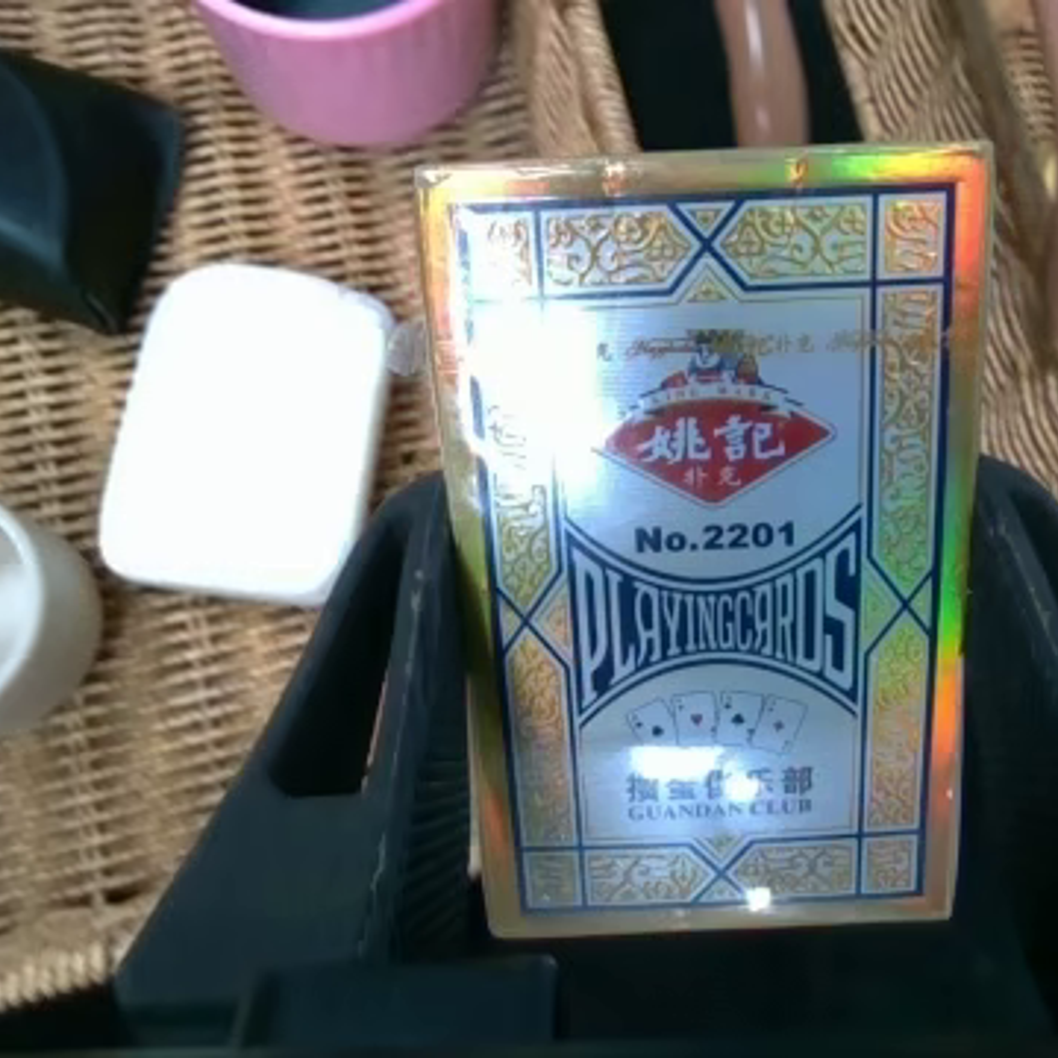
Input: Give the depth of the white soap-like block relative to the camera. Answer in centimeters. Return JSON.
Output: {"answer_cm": 23.1}
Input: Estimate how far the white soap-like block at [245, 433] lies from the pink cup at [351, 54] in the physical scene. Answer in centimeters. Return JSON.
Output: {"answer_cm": 10.0}
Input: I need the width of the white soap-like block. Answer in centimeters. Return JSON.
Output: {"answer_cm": 6.0}
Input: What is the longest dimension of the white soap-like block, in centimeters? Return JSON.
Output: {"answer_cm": 8.4}
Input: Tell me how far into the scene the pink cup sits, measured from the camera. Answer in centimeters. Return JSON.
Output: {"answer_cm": 23.9}
